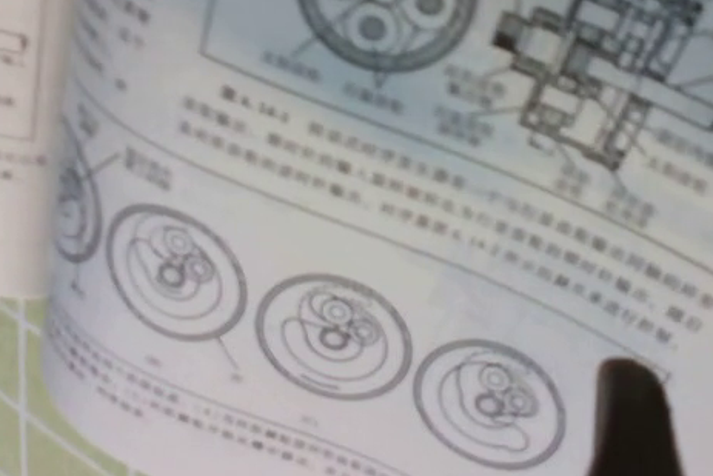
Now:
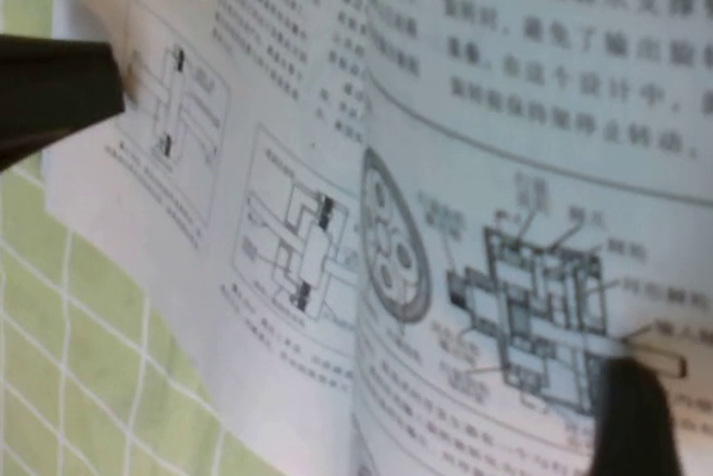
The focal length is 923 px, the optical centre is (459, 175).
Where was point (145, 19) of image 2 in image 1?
out of view
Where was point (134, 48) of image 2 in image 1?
out of view
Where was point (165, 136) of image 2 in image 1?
out of view
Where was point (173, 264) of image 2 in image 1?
out of view
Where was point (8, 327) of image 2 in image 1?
out of view
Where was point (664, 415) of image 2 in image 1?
on the gripper
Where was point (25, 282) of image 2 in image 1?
out of view
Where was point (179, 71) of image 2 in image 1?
out of view
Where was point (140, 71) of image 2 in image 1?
out of view
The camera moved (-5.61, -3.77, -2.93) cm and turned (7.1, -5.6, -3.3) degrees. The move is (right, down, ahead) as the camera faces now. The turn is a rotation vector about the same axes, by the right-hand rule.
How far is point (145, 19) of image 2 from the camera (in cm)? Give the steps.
In image 1: out of view, so can't triangulate
Estimated depth ≈ 28.0 cm
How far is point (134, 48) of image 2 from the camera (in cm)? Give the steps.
In image 1: out of view, so can't triangulate
Estimated depth ≈ 28.7 cm
